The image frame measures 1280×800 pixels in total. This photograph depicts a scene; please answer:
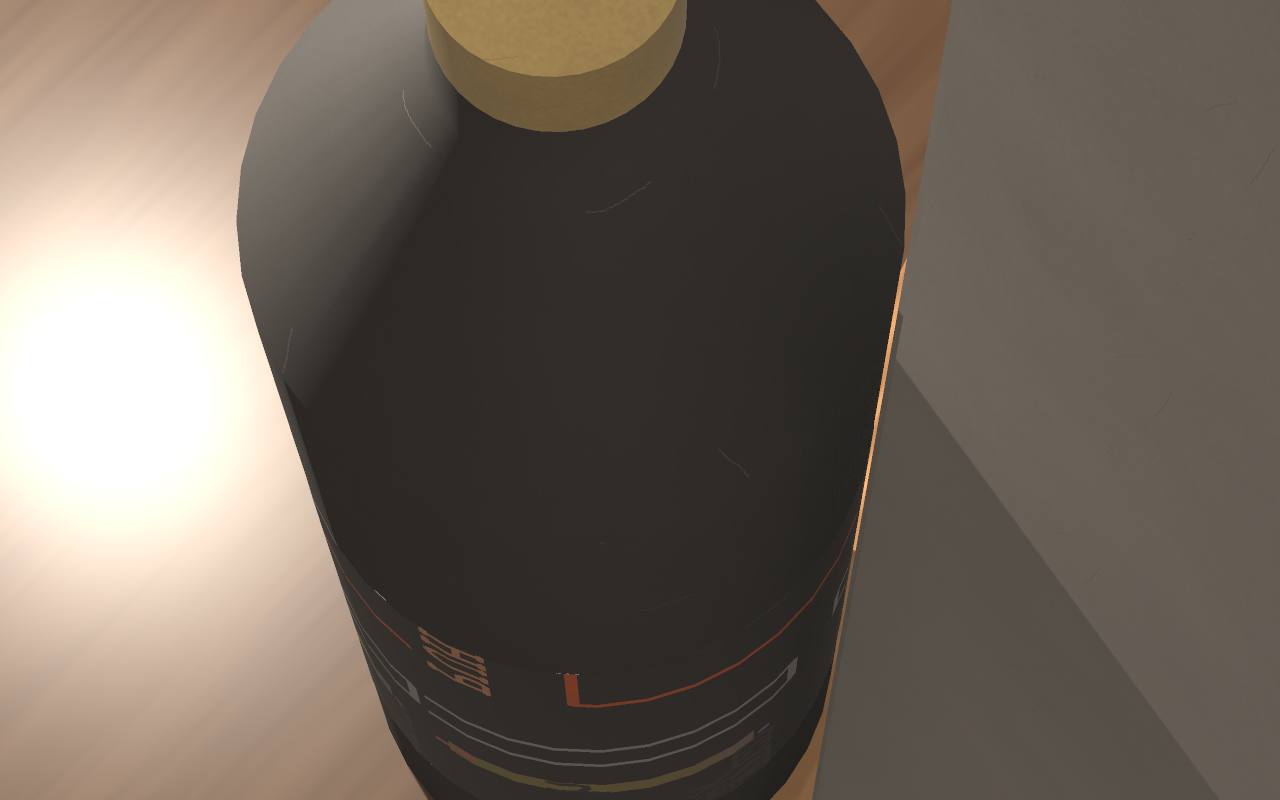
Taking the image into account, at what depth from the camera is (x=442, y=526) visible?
47.5cm

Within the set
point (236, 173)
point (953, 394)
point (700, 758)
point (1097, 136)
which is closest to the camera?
point (1097, 136)

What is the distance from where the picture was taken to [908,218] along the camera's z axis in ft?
2.382

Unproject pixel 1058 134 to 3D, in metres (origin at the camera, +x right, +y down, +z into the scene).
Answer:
(0.035, -0.023, 0.308)

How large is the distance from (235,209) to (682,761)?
18.0cm

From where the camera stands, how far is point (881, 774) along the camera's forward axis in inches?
21.87

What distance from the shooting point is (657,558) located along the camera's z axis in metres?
0.483

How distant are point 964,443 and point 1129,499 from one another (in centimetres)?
4.2

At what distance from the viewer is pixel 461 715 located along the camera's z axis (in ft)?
1.918

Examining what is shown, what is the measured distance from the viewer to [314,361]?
46.4 cm

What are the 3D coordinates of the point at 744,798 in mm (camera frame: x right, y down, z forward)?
(19, 73, 665)

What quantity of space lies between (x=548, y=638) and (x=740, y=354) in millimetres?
81

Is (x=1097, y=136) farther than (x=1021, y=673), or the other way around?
(x=1021, y=673)

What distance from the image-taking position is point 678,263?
0.437 metres

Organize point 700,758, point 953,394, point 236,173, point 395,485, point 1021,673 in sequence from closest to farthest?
point 953,394 < point 1021,673 < point 395,485 < point 700,758 < point 236,173

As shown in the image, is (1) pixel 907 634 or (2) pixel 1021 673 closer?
(2) pixel 1021 673

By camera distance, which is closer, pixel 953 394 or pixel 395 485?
pixel 953 394

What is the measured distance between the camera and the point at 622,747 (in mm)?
585

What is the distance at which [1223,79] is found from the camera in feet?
0.885

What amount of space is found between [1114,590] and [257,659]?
0.343 metres

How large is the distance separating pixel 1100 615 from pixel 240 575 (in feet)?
1.108

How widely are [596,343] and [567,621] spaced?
0.077 m

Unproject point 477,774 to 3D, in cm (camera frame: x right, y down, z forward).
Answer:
(-2.8, 6.5, 62.6)
